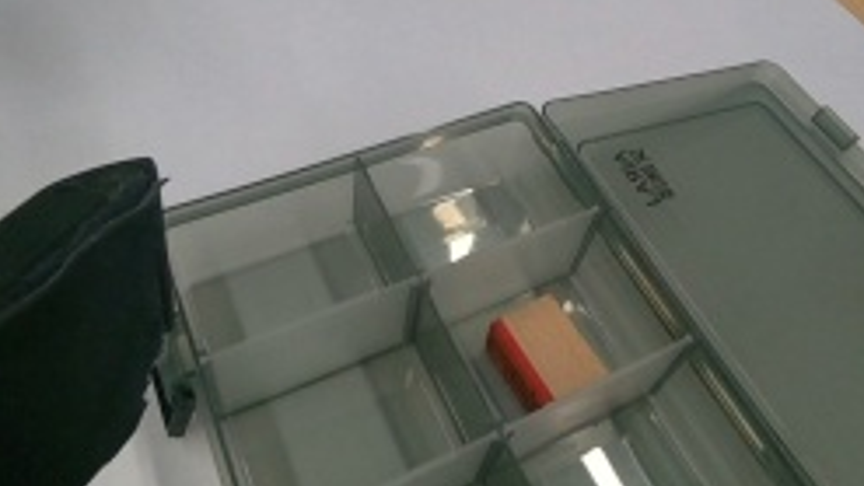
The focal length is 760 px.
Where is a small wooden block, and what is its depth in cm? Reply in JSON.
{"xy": [543, 354], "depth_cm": 23.3}
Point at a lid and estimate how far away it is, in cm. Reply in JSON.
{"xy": [750, 197], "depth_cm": 29.7}
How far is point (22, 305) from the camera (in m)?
0.061
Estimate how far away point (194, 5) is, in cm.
33.6
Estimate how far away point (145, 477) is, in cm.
21.3
